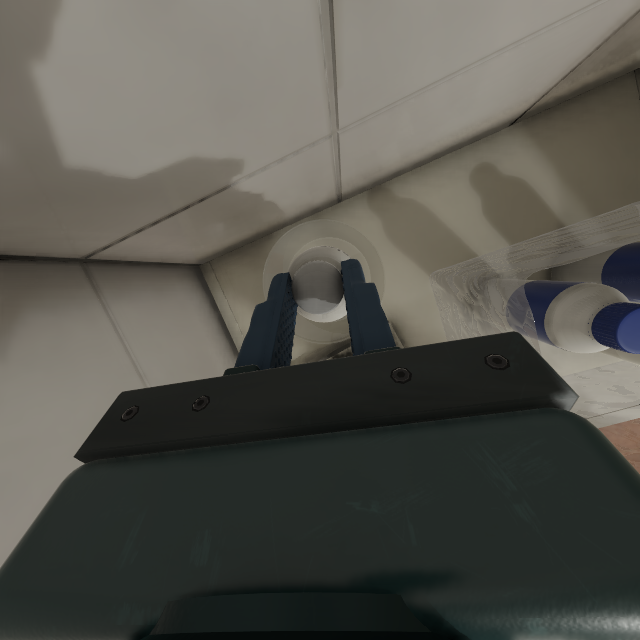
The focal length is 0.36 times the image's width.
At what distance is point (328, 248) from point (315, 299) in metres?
0.04

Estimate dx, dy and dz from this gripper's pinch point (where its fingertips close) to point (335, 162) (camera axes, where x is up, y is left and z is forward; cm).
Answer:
(10.4, -1.4, 5.6)

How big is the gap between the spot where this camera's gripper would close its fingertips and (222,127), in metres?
0.09

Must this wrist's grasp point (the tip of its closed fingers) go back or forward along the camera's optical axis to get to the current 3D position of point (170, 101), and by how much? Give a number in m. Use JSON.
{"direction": "back", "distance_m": 0.055}

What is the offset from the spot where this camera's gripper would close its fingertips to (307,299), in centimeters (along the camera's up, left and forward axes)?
(-1.1, 0.6, -0.8)

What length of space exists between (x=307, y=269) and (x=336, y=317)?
0.05 meters

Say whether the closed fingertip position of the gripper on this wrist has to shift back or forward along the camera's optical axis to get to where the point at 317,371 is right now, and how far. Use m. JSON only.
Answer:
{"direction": "back", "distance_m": 0.085}

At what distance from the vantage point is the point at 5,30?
6.1 cm

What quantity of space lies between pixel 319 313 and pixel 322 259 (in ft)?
0.12

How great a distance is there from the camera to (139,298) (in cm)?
23.5

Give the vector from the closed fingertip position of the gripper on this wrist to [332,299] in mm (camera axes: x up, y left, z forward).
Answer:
(-12, -8, -10)

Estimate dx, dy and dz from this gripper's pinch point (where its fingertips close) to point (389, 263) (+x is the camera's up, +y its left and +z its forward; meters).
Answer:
(0.046, -0.086, 0.163)

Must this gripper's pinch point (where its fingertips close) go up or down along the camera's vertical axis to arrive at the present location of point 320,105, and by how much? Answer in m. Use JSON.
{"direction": "up", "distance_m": 0.087}

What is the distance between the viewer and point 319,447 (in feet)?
0.16

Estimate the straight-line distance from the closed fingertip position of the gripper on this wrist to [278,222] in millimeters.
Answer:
186

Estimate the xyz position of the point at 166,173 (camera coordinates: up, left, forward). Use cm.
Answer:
(7.8, 8.1, 13.6)

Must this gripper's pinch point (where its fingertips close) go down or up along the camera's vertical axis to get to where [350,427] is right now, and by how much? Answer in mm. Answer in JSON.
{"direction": "down", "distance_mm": 45}

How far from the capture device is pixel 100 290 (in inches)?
7.95

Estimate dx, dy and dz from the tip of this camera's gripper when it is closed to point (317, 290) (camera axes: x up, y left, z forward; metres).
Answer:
(-0.007, 0.000, -0.010)

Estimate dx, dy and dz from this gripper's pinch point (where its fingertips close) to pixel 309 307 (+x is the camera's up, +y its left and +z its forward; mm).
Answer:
(-16, 5, -8)
